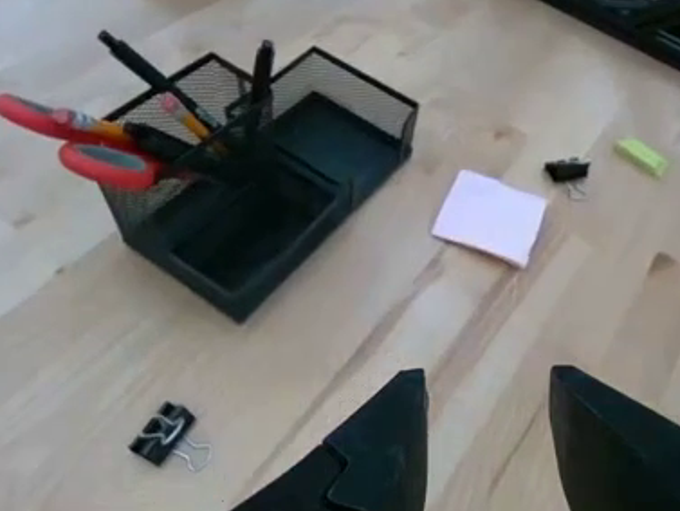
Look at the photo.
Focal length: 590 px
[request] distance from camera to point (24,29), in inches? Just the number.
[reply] 21.8
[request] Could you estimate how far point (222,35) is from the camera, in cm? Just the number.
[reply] 56.6
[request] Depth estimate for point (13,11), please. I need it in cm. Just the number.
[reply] 56.7
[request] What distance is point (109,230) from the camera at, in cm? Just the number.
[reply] 43.4
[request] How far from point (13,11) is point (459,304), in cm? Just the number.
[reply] 46.9
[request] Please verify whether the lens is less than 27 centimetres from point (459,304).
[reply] nope
